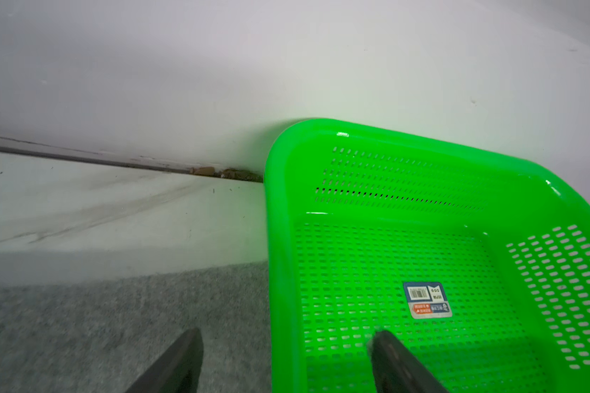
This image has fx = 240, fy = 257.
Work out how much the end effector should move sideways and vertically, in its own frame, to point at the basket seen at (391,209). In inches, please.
4.8 inches to the right, 1.7 inches down
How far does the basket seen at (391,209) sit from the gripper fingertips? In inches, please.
9.2 inches
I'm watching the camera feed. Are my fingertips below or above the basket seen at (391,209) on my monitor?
below
